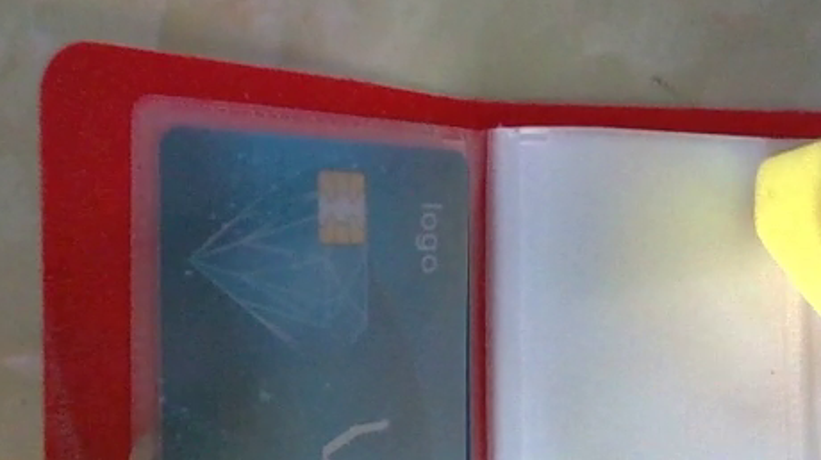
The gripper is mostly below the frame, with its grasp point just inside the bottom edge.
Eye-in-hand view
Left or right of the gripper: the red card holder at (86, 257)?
Left
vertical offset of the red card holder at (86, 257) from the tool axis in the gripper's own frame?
2.4 cm up
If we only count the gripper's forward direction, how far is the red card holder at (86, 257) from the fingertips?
~1.2 cm
